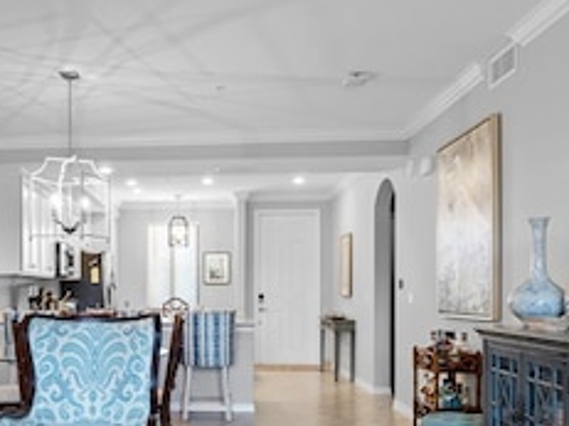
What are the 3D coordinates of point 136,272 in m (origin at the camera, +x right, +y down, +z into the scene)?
(-2.36, 0.94, 10.75)

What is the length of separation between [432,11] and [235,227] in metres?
6.55

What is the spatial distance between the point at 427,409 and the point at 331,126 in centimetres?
284

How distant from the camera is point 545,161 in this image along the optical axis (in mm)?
4282

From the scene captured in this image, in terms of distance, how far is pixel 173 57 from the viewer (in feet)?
15.3

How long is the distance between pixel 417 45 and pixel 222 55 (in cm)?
122

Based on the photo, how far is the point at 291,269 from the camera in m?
10.7

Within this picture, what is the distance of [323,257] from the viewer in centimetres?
1073

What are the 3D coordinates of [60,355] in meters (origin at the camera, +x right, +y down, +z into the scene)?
(-1.11, 0.71, 3.25)

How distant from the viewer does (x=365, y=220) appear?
28.6 feet

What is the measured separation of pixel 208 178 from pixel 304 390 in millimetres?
2794

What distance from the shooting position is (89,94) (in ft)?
17.7

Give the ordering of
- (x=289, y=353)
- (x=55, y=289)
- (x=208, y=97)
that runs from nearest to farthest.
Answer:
(x=208, y=97), (x=55, y=289), (x=289, y=353)

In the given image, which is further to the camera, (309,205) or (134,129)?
(309,205)

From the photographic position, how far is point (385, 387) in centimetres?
807

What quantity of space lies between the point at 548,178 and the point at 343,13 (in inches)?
56.9

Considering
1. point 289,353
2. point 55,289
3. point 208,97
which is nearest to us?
point 208,97

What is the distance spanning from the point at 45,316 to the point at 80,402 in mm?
483

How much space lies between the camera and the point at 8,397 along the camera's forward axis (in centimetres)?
372

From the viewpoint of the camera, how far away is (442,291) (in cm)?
584

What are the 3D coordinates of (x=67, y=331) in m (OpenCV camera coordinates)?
(-1.09, 0.59, 3.31)

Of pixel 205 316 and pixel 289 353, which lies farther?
pixel 289 353

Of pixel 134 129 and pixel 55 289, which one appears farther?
pixel 55 289
